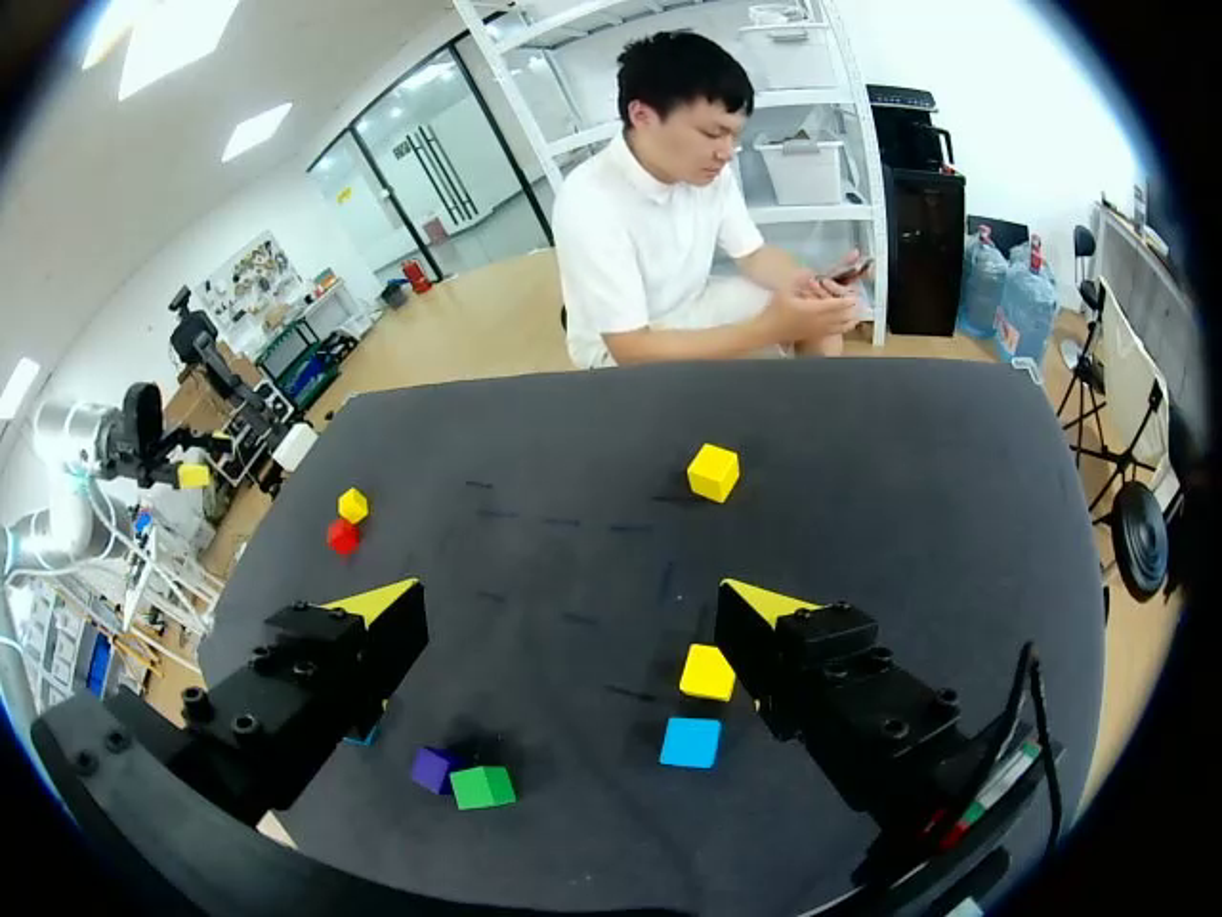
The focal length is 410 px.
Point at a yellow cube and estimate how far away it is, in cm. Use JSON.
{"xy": [715, 467], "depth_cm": 29.8}
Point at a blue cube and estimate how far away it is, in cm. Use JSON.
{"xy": [690, 746], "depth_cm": 17.1}
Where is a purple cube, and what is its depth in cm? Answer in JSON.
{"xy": [430, 772], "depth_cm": 19.8}
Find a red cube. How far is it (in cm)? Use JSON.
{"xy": [340, 535], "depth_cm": 42.8}
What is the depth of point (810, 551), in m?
0.250
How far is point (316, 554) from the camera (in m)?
0.466
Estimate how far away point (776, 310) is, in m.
0.556
